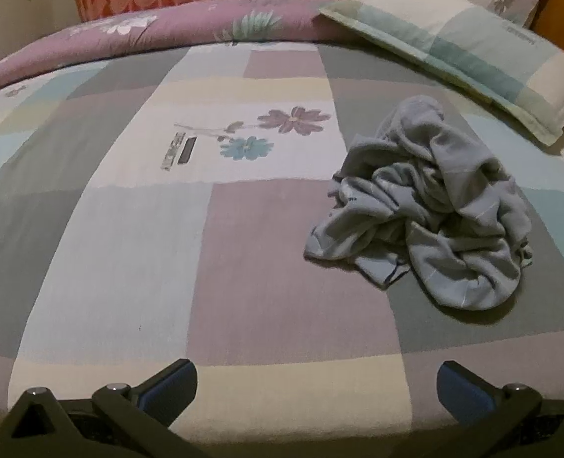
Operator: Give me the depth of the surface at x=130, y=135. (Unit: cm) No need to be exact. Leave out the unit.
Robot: 54
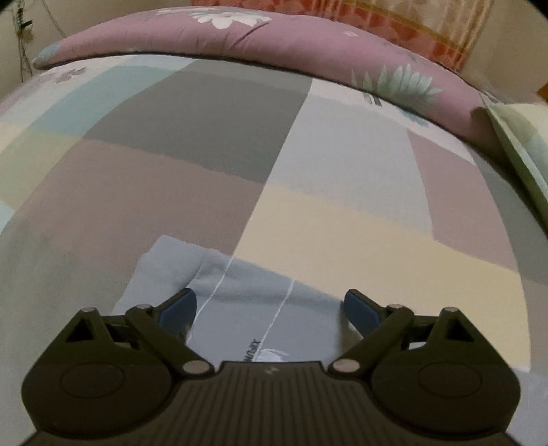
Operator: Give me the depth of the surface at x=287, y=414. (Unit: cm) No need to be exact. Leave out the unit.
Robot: 4
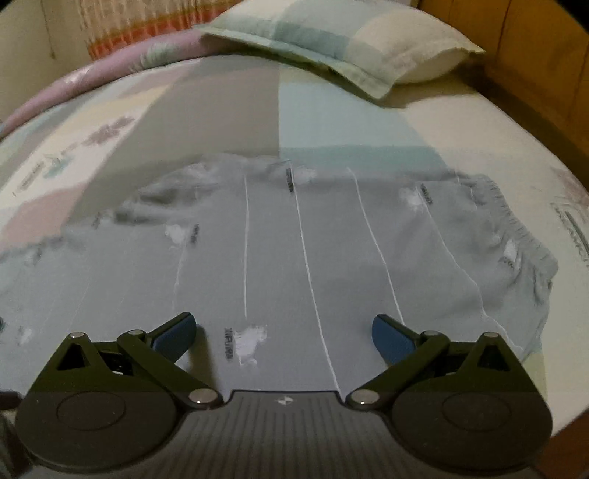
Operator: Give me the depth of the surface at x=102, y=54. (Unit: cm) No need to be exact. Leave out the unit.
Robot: 161
